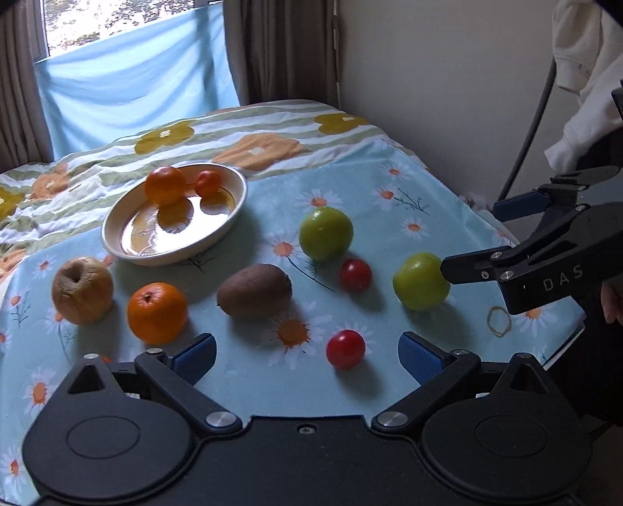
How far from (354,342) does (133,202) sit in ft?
1.162

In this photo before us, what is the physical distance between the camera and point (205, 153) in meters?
0.881

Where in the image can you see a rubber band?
(499, 321)

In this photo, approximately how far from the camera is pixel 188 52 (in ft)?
3.653

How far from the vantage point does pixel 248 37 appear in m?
1.088

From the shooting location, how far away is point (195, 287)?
10.97 inches

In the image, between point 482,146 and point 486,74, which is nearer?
point 486,74

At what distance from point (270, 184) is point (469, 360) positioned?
370mm

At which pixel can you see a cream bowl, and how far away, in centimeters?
(231, 216), 29.6 centimeters

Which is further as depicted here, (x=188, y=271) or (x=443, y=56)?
(x=443, y=56)

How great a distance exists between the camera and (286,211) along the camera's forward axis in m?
0.359

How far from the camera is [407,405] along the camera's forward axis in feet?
0.217

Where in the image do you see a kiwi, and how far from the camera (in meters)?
(255,291), 0.239 meters

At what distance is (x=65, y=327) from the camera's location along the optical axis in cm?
24.0

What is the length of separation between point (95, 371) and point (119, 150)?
1.225m

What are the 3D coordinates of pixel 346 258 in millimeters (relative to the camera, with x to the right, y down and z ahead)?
(41, -12, 304)

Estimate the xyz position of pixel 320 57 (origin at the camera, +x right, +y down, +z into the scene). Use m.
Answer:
(0.069, -1.120, 1.227)

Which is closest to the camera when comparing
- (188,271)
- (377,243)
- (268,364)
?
(268,364)

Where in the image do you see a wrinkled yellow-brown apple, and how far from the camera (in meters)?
(83, 290), 0.212 meters

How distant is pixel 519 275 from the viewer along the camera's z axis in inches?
4.00

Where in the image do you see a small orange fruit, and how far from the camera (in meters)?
[208,183], 0.356 meters

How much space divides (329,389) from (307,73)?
1574 mm
